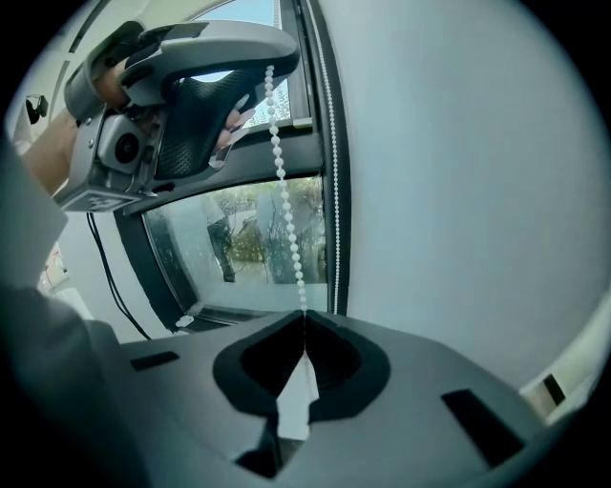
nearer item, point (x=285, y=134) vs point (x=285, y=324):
Point (x=285, y=324).
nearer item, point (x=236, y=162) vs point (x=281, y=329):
Point (x=281, y=329).
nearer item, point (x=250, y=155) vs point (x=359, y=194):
Point (x=359, y=194).
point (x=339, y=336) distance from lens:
67 mm.
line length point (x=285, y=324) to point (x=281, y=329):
6 mm.
